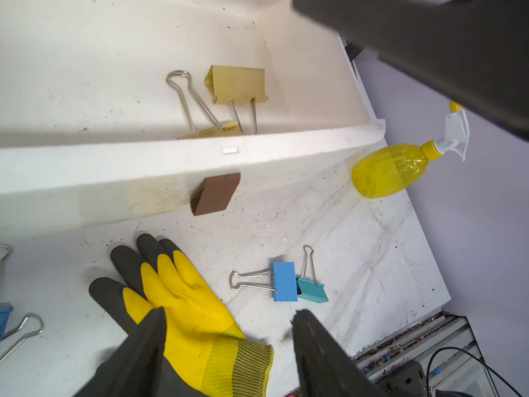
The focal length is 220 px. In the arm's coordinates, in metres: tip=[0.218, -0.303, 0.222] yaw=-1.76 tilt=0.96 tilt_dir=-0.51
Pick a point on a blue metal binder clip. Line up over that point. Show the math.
Blue metal binder clip: at (283, 269)
Where the gripper would land: (166, 310)
Error right in the image ≈ 0.162 m
Error up in the image ≈ 0.049 m
Image right, in the arm's axes = (cos(yaw), sin(yaw)) = (cos(-1.76), sin(-1.76)) = (-0.188, -0.982)
Image up, in the arm's axes = (-sin(yaw), cos(yaw)) = (0.982, -0.188)
Move = error right * image right + error up * image up = 0.162 * (-0.188, -0.982) + 0.049 * (0.982, -0.188) = (0.018, -0.168) m
New position = tip + move = (0.218, -0.303) + (0.018, -0.168) = (0.236, -0.471) m
Length of the move = sqrt(0.018^2 + (-0.168)^2) = 0.169 m
Lined up to begin with (within 0.02 m)? 0.169 >= 0.02, so no
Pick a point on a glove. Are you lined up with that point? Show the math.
Glove: at (221, 363)
Where the gripper would land: (166, 310)
Error right in the image ≈ 0.065 m
Error up in the image ≈ -0.050 m
Image right, in the arm's axes = (cos(yaw), sin(yaw)) = (cos(-1.76), sin(-1.76)) = (-0.188, -0.982)
Image up, in the arm's axes = (-sin(yaw), cos(yaw)) = (0.982, -0.188)
Move = error right * image right + error up * image up = 0.065 * (-0.188, -0.982) + (-0.050) * (0.982, -0.188) = (-0.061, -0.054) m
New position = tip + move = (0.218, -0.303) + (-0.061, -0.054) = (0.157, -0.357) m
Length of the move = sqrt((-0.061)^2 + (-0.054)^2) = 0.081 m
Lined up (within 0.02 m)? 0.081 >= 0.02, so no
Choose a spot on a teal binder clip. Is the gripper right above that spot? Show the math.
Teal binder clip: at (311, 292)
Where the gripper would land: (166, 310)
Error right in the image ≈ 0.211 m
Error up in the image ≈ 0.019 m
Image right, in the arm's axes = (cos(yaw), sin(yaw)) = (cos(-1.76), sin(-1.76)) = (-0.188, -0.982)
Image up, in the arm's axes = (-sin(yaw), cos(yaw)) = (0.982, -0.188)
Move = error right * image right + error up * image up = 0.211 * (-0.188, -0.982) + 0.019 * (0.982, -0.188) = (-0.021, -0.211) m
New position = tip + move = (0.218, -0.303) + (-0.021, -0.211) = (0.197, -0.514) m
Length of the move = sqrt((-0.021)^2 + (-0.211)^2) = 0.212 m
Lined up (within 0.02 m)? 0.212 >= 0.02, so no
